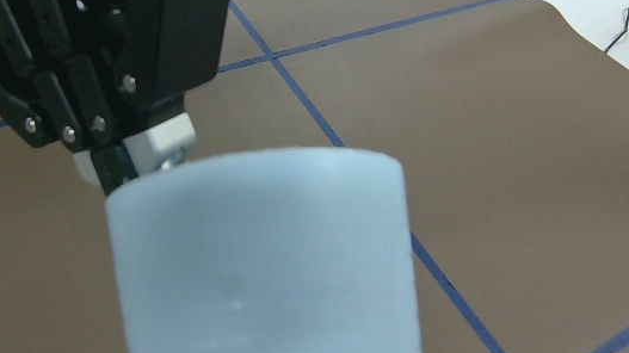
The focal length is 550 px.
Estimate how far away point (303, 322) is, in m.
0.113
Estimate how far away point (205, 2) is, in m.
0.150
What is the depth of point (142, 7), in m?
0.142
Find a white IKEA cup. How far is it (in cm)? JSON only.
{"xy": [264, 266], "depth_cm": 11.3}
